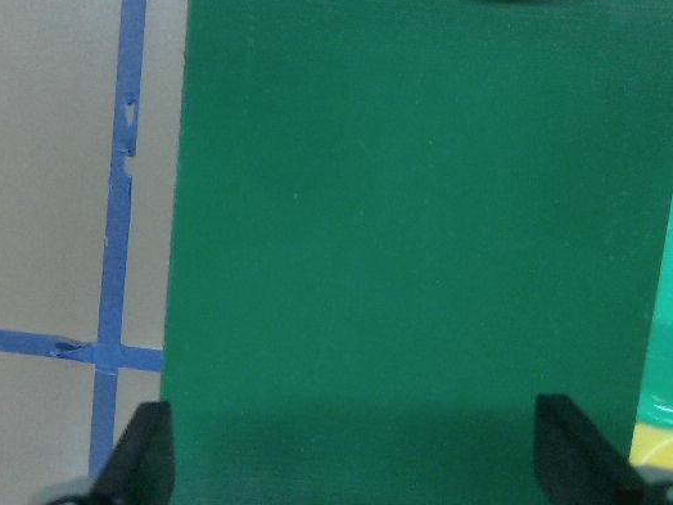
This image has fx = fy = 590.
On which side, left or right, of the fingers is the conveyor belt at (406, 211)?

right

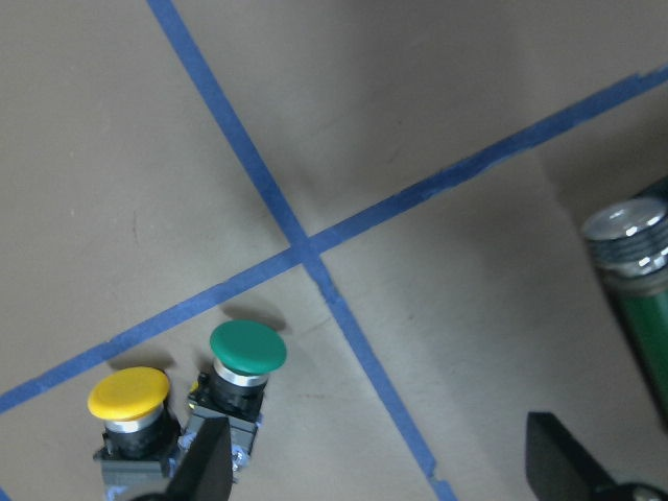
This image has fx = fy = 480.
On which side, left or right, of the fingers is the yellow-capped button at (128, 391)?

left

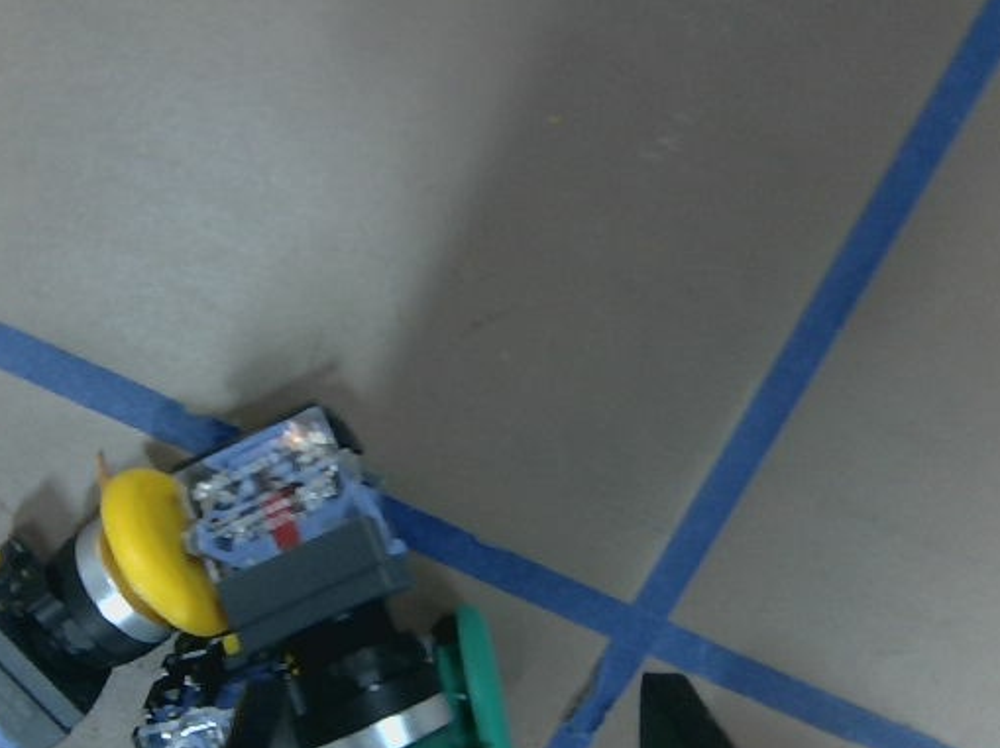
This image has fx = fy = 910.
On which side, left or right, of the fingers is the green-capped button at (395, 735)?

left

